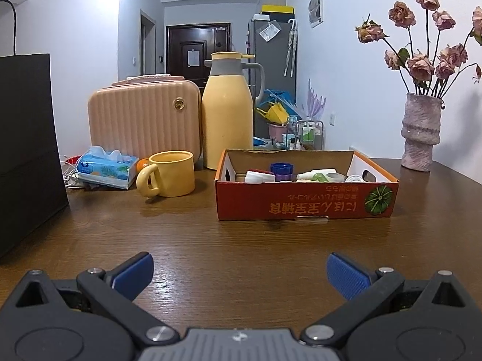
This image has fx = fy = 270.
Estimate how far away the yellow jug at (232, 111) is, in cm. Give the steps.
Actual size ≈ 13.4 cm
Endpoints: (202, 108), (253, 113)
Size in the image = √((253 - 202)² + (113 - 108)²) = 51 px
Distance from the camera = focal length × actual size / size in the image = 270 × 13.4 / 51 = 70.9 cm
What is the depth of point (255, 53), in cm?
291.6
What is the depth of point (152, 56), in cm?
378.6
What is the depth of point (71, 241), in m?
0.378
